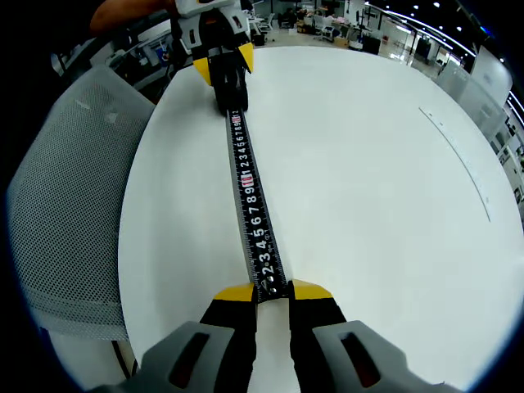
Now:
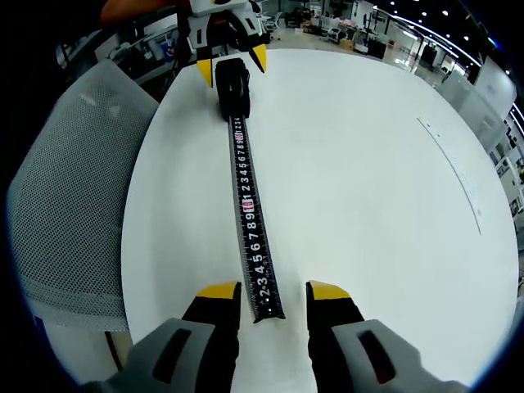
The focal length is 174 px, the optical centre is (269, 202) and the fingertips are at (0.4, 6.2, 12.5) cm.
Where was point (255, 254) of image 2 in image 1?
[262, 252]
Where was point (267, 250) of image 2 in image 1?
[274, 248]
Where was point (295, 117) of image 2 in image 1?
[294, 111]
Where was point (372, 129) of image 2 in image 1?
[373, 121]
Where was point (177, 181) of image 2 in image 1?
[174, 180]
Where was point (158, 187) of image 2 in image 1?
[155, 187]
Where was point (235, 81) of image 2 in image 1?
[230, 73]
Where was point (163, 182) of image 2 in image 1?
[160, 181]
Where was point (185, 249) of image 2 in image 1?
[185, 251]
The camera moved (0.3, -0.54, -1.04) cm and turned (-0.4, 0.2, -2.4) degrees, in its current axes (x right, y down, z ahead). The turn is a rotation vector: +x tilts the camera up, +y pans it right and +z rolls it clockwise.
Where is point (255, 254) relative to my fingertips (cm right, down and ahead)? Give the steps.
Match in image 1: (262, 252)
Lens distortion: small
With the camera's turn undone = (262, 252) rotated by (0.4, -0.2, 2.4) degrees = (259, 250)
Shift in x = 259 - 255 = 4 px, too small to triangulate
Estimated depth ≈ 14.5 cm
Right of the camera ≈ -1.2 cm
Down from the camera ≈ 4.5 cm
From the fingertips = (right, down, depth) - fingertips = (-1.2, 4.5, 14.5) - (0.4, 6.2, 12.5) = (-1.6, -1.7, 2.0) cm
Would closing now pinch that exact spot? no
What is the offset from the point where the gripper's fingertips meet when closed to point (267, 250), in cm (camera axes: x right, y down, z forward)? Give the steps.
Match in image 1: (274, 248)
Lens distortion: small
With the camera's turn undone = (274, 248) rotated by (0.4, -0.2, 2.4) degrees = (271, 247)
Shift in x = 271 - 267 = 4 px, too small to triangulate
Estimated depth ≈ 14.6 cm
Right of the camera ≈ -0.2 cm
Down from the camera ≈ 4.2 cm
From the fingertips = (right, down, depth) - fingertips = (-0.2, 4.2, 14.6) - (0.4, 6.2, 12.5) = (-0.6, -2.0, 2.1) cm
Would closing now pinch that exact spot? no
